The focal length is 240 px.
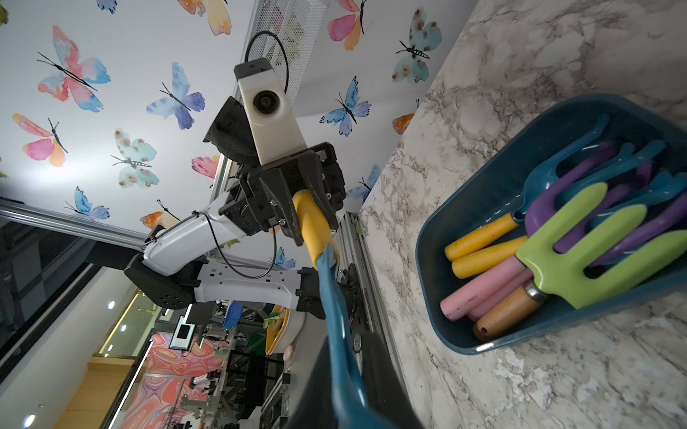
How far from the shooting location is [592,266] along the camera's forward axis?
0.208 m

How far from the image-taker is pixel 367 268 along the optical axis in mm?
588

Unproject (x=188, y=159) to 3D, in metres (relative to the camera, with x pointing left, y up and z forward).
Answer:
(0.432, 0.137, 0.662)

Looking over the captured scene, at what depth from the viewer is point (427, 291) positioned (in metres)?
0.309

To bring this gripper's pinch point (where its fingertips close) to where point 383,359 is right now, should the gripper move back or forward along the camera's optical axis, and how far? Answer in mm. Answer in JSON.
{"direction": "back", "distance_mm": 19}

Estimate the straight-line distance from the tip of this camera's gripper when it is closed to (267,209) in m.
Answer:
0.168

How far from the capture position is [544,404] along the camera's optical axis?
225mm

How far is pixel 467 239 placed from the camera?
317 millimetres

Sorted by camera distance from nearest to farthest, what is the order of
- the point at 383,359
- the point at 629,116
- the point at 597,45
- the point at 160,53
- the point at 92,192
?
the point at 383,359, the point at 629,116, the point at 597,45, the point at 160,53, the point at 92,192

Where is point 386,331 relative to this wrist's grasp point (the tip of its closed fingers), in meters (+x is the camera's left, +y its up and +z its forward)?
(-0.078, -0.160, 0.362)

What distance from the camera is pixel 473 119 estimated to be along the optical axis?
408mm

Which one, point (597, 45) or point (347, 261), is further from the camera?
point (347, 261)

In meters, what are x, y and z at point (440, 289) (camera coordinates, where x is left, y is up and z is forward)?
(-0.125, -0.094, 0.317)

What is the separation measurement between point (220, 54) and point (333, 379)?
2.248 ft

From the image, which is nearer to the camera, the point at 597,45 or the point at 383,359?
the point at 383,359

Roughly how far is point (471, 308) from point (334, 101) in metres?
0.548

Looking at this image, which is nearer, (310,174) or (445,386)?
(310,174)

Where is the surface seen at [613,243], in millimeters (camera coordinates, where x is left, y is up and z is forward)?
(-217, -23, 193)

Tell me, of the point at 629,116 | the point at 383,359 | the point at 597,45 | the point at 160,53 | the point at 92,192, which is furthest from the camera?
the point at 92,192

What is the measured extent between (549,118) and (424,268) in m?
0.205

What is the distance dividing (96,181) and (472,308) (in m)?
0.924

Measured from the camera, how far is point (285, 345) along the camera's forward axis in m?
0.881

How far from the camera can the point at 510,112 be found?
346 mm

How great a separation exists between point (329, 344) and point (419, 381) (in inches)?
13.93

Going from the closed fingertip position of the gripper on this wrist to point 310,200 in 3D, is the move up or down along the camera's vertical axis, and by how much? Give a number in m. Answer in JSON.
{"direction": "up", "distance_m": 0.060}

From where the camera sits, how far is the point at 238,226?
32.8cm

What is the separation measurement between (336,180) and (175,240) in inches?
10.89
